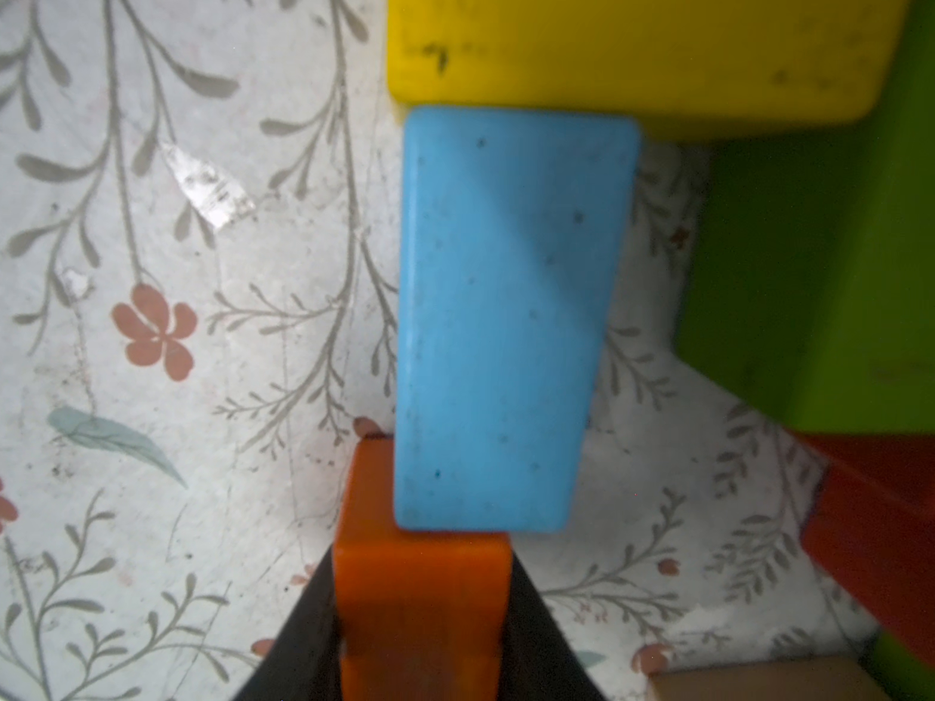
Move the end effector until it points at the green block at (849, 314) — how far in each direction, sideways and vertical? 0.057 meters to the right / 0.066 meters up
how far the blue block at (523, 359) from gripper fingers 0.063 meters
i need the depth for the small orange block at (420, 585) 0.067 meters
By how much, and which way, is the small orange block at (420, 585) off to the side of the gripper? 0.001 meters to the left
